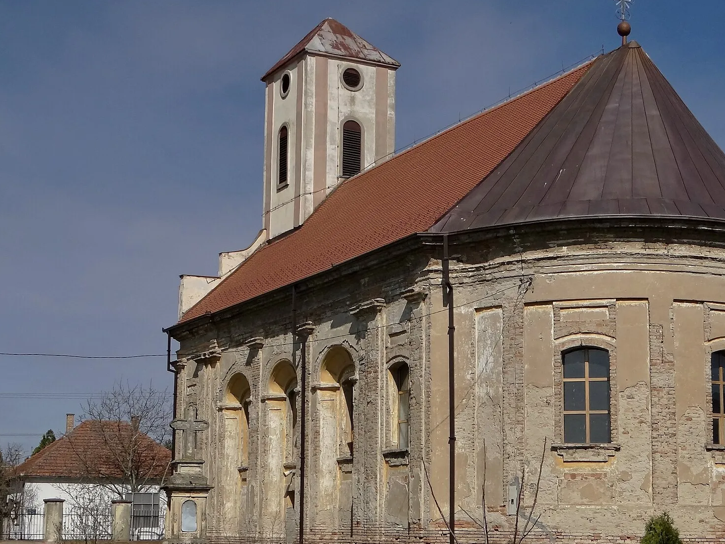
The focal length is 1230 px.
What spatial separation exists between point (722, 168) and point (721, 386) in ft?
17.8

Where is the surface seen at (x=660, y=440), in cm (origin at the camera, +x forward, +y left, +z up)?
(2567, -631, -355)

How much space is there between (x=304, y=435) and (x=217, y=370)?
23.9ft

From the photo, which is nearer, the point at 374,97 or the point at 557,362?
the point at 557,362

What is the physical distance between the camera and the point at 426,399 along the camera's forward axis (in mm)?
28040

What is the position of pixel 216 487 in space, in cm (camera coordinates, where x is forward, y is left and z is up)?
(3940, 468, -694)

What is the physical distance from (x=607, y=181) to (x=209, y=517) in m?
19.0

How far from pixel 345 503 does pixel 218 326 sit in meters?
10.1

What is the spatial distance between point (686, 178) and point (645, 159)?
102cm

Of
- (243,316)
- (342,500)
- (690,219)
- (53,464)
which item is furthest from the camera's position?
(53,464)

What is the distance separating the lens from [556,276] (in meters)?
26.8

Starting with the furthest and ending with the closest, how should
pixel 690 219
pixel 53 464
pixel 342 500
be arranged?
pixel 53 464
pixel 342 500
pixel 690 219

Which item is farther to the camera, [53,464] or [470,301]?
[53,464]

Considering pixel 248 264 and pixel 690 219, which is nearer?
pixel 690 219

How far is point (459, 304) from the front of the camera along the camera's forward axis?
2809 cm

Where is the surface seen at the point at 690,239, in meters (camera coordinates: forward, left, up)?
(26.62, -7.17, 0.72)

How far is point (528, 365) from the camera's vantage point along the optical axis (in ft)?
87.9

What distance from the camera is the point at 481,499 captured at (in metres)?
26.4

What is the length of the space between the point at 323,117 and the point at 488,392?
18115 mm

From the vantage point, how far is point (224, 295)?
4158 centimetres

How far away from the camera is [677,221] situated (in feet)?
86.1

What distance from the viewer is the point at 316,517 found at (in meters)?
33.0

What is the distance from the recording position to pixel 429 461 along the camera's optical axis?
90.9 ft
